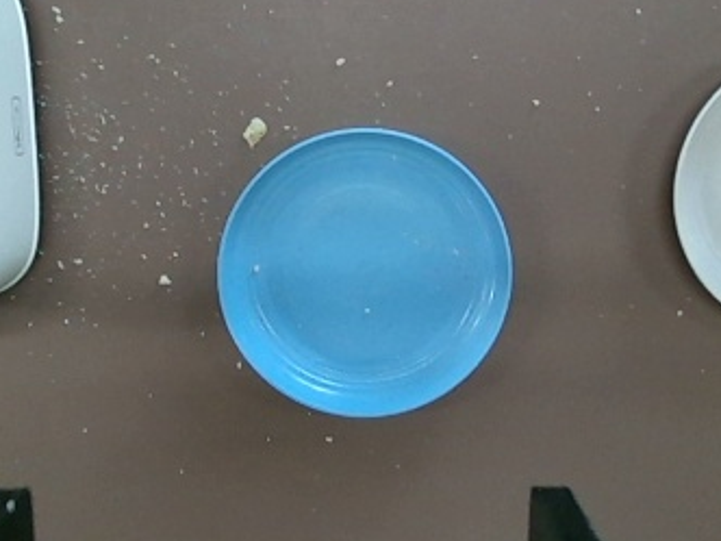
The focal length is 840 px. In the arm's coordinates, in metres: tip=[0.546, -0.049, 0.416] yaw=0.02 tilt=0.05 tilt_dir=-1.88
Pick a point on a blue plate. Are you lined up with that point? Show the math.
Blue plate: pixel (365, 263)
Spot straight below the gripper: (332, 197)
Gap right in the picture ≈ 0.023 m
Gap up in the picture ≈ -0.047 m
Picture right, in the arm's axes = (cos(yaw), sin(yaw)) = (cos(0.02), sin(0.02)) = (1.000, 0.020)
Picture up, in the arm's axes = (-sin(yaw), cos(yaw)) = (-0.020, 1.000)
Move = gap right * picture right + gap up * picture up = 0.023 * (1.000, 0.020) + (-0.047) * (-0.020, 1.000) = (0.024, -0.047) m
Goal = tip + move = (0.546, -0.049) + (0.024, -0.047) = (0.570, -0.096) m
Length of the move = sqrt(0.024^2 + (-0.047)^2) = 0.053 m
Lined up (within 0.02 m)? 0.053 >= 0.02, so no
